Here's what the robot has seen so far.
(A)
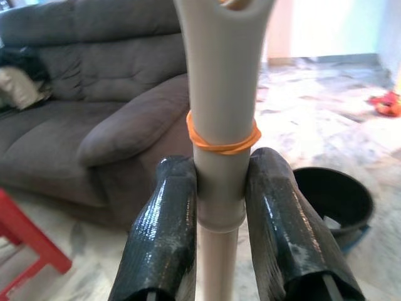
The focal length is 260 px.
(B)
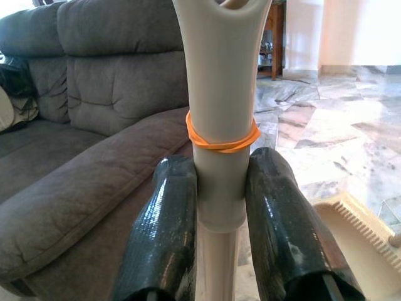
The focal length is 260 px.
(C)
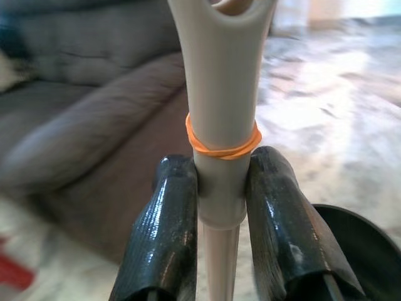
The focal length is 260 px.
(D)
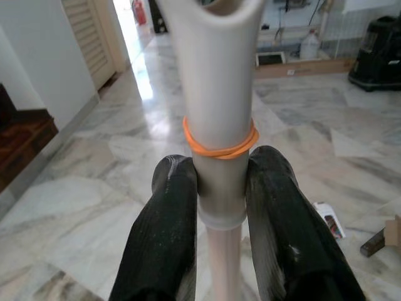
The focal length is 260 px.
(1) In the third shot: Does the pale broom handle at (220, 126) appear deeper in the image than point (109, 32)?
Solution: nope
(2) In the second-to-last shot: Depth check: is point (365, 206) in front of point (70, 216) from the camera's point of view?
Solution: nope
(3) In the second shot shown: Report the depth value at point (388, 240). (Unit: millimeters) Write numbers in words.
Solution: four hundred two millimetres
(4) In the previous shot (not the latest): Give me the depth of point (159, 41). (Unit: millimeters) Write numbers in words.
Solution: eight hundred sixty-nine millimetres
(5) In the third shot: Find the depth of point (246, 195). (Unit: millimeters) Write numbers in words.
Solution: ninety-three millimetres
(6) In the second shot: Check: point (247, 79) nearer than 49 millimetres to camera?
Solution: nope
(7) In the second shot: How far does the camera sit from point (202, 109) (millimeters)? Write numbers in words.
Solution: seventy-five millimetres
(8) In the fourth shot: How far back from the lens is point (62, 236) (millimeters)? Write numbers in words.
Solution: one thousand twenty-seven millimetres
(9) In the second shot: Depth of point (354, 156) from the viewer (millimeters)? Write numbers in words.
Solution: one thousand three hundred eighty-six millimetres
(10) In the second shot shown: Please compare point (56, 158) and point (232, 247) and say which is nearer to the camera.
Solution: point (232, 247)
